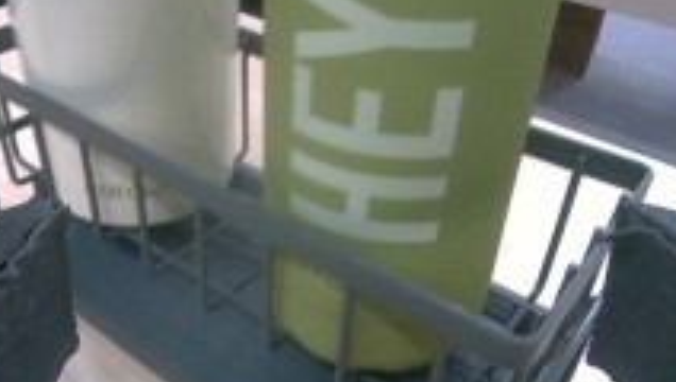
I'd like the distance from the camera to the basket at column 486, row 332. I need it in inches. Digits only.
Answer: 6.0
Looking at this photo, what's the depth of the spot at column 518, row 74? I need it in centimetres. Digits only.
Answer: 15.8
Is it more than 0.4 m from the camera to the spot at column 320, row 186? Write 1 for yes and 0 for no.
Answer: 0
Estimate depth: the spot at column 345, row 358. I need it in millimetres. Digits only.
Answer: 196
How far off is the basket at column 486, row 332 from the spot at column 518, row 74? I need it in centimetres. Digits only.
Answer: 5.7
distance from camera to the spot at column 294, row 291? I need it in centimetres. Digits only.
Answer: 19.7
